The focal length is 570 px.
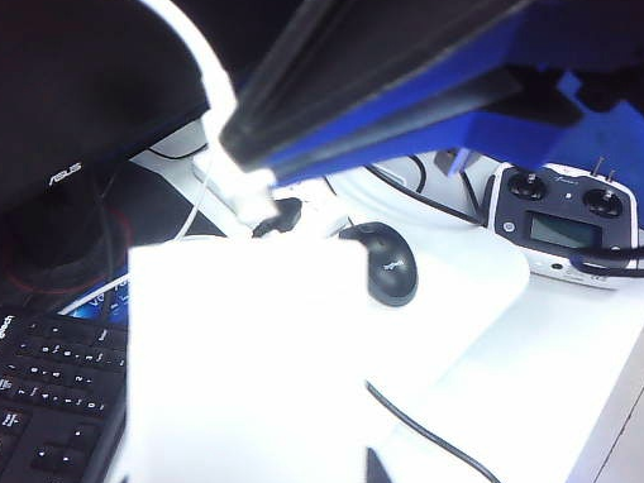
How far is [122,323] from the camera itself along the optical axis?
517mm

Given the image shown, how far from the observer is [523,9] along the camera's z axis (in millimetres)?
98

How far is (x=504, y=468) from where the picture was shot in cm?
49.2

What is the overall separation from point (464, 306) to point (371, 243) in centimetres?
11.1

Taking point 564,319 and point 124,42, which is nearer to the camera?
point 124,42

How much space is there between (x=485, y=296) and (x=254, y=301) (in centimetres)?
51.8

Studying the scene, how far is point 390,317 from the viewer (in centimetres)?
55.7

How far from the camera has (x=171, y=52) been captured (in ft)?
1.603

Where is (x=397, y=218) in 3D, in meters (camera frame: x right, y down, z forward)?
(0.085, -0.026, 0.645)

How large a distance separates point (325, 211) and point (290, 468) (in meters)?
0.521

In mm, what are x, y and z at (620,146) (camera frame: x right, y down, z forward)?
(345, -111, 668)

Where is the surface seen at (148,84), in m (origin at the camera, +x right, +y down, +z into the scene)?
(-0.148, -0.134, 0.486)

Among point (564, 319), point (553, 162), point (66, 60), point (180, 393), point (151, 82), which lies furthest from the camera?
point (553, 162)

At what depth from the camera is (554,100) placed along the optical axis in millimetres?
132

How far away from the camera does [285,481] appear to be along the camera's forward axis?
92 mm

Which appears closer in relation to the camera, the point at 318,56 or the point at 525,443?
the point at 318,56

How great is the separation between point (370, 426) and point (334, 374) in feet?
1.356

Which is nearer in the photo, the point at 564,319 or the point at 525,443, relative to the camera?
the point at 525,443

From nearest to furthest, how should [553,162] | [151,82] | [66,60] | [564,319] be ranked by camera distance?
[66,60] < [151,82] < [564,319] < [553,162]

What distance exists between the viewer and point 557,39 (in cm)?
10.8

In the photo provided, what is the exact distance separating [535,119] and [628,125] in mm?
606

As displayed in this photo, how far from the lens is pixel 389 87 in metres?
0.102

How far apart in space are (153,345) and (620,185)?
0.701 meters
